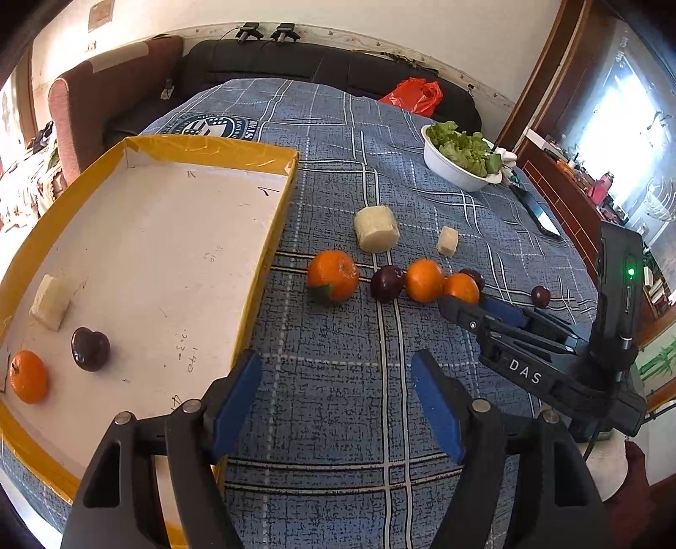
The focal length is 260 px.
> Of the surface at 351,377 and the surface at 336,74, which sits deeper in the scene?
the surface at 336,74
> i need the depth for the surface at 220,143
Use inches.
8.9 in
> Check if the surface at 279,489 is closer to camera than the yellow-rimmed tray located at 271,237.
yes
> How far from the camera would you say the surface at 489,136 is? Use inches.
55.5 in
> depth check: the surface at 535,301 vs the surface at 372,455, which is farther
the surface at 535,301
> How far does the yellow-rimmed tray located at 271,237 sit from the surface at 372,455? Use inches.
6.0 in
